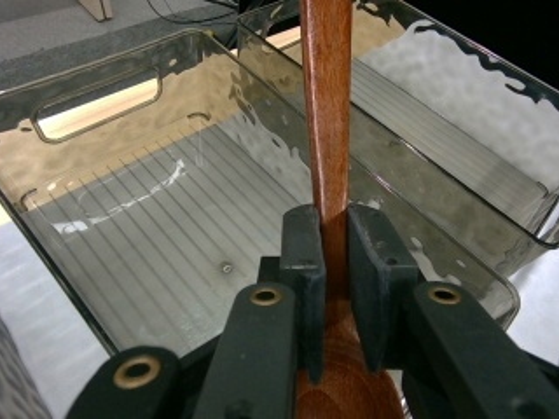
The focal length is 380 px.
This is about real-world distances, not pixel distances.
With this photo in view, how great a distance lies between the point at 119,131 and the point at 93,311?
0.126 metres

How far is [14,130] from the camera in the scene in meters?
0.224

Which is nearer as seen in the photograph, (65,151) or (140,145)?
(65,151)

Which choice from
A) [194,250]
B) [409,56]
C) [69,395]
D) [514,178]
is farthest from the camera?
[409,56]

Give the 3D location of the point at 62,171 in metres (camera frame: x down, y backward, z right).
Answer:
(-0.025, -0.259, -0.144)

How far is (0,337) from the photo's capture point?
19.5 cm

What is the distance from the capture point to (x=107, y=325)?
21.7 centimetres

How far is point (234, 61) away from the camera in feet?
0.837

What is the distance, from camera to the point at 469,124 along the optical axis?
34.7 centimetres

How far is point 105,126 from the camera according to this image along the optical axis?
0.265 meters

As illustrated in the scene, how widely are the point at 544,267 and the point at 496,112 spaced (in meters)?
0.138

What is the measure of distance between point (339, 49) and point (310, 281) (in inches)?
2.31

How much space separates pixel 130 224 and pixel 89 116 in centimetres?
7.5

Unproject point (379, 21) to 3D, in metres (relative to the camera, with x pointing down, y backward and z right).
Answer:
(-0.181, -0.358, 0.097)

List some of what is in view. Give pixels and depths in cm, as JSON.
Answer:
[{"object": "wooden spoon", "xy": [329, 112], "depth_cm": 9.4}]

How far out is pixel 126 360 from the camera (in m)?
0.059

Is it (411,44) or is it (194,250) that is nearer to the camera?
(194,250)

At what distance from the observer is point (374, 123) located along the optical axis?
0.774 feet
